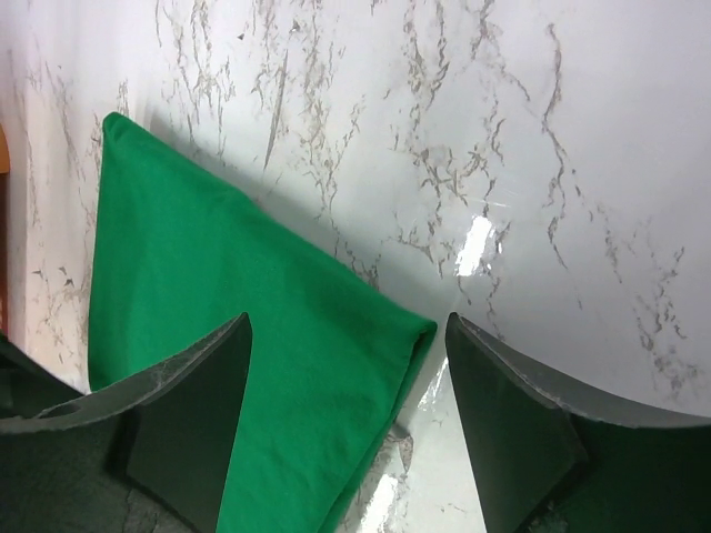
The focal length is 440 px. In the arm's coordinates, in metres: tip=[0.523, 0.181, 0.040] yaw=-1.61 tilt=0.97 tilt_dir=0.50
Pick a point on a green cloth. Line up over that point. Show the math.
Green cloth: pixel (189, 255)
Spot straight below the gripper: (375, 320)
Gap right in the picture ≈ -0.116 m
Gap up in the picture ≈ 0.020 m
Picture right, in the arm's axes = (cos(yaw), sin(yaw)) = (cos(-1.61), sin(-1.61)) = (-0.039, -0.999)
Picture up, in the arm's axes = (-sin(yaw), cos(yaw)) = (0.999, -0.039)
Move = gap right × picture right + gap up × picture up = -0.116 × (-0.039, -0.999) + 0.020 × (0.999, -0.039) = (0.025, 0.115) m
Goal = tip + move = (0.523, 0.181) + (0.025, 0.115) = (0.548, 0.296) m
Distance to move = √(0.025² + 0.115²) = 0.118 m
Lined up already (within 0.02 m)? 0.118 ≥ 0.02, so no
